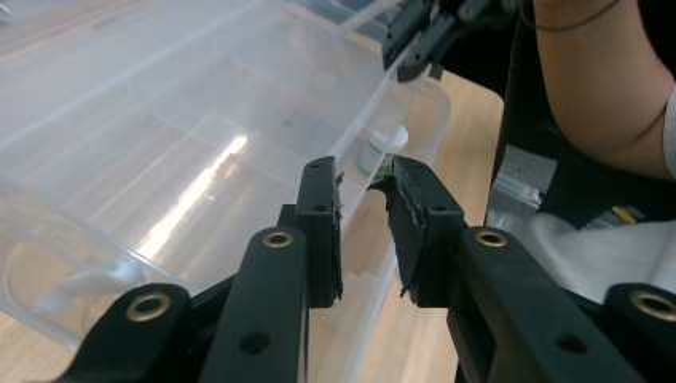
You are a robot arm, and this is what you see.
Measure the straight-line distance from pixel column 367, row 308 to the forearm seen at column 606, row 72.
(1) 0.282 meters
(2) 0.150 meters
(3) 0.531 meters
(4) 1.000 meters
1
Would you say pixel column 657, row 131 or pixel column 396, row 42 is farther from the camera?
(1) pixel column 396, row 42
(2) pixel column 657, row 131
2
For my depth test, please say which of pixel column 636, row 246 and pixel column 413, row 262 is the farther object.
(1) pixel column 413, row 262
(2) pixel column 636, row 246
2
